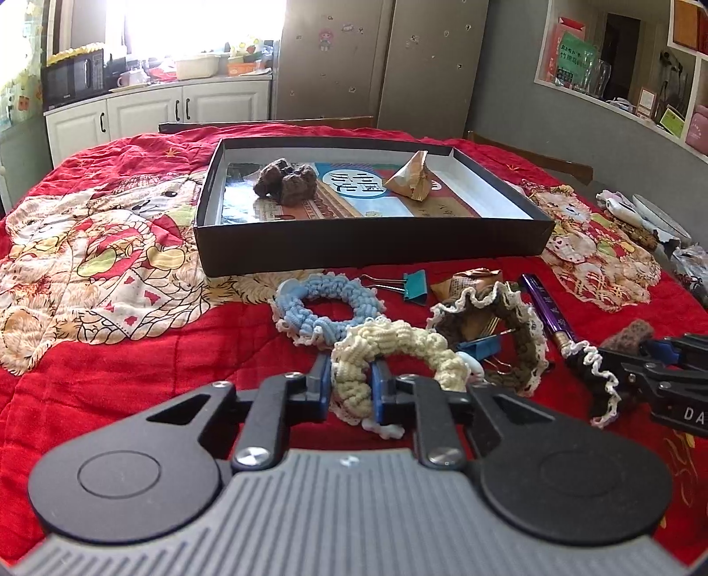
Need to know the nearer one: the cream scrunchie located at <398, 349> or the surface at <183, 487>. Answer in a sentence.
Weighing the cream scrunchie located at <398, 349> against the surface at <183, 487> for camera distance, the nearer is the surface at <183, 487>.
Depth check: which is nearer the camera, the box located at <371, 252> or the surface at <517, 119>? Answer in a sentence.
Measured from the camera, the closer of the box located at <371, 252> and the surface at <517, 119> is the box located at <371, 252>.
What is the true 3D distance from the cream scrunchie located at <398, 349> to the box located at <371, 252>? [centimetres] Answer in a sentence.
From the cream scrunchie located at <398, 349> to the box located at <371, 252> it is 11 cm.
